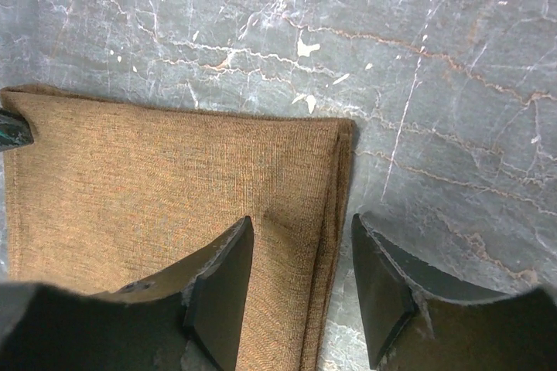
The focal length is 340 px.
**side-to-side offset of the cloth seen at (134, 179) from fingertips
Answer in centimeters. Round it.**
Left 10 centimeters.

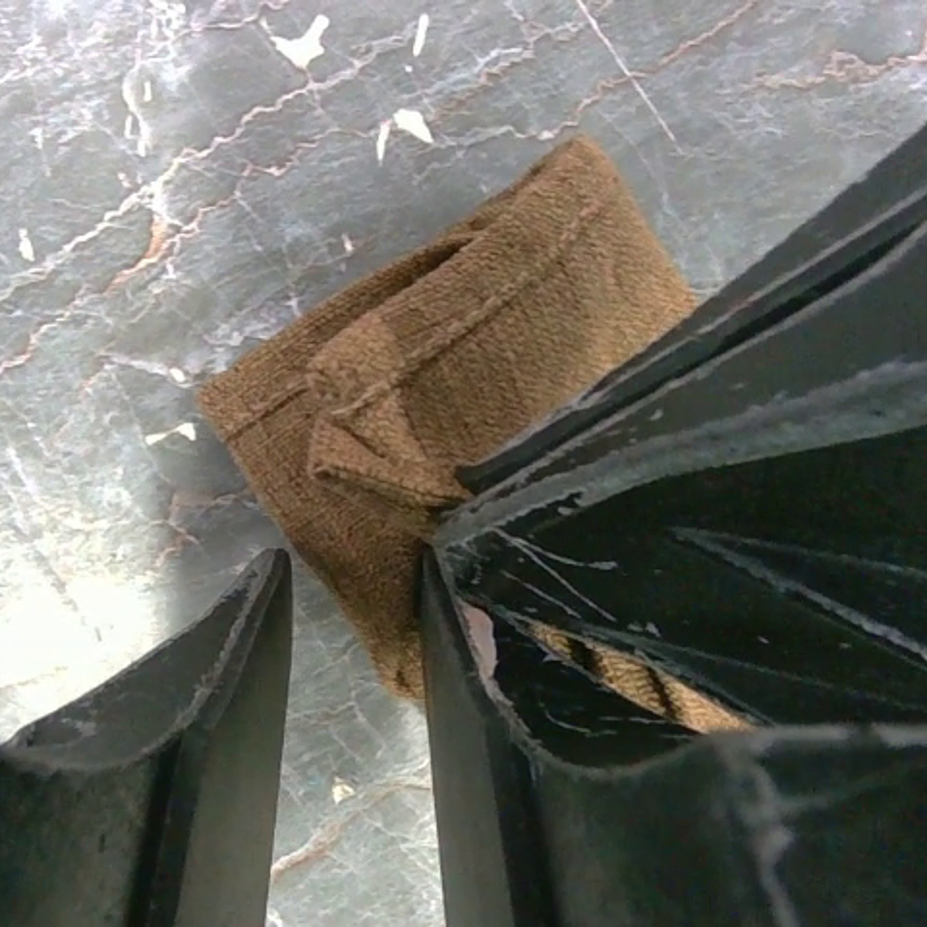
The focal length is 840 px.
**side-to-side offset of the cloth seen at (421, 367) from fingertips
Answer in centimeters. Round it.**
Right 1 centimeter.

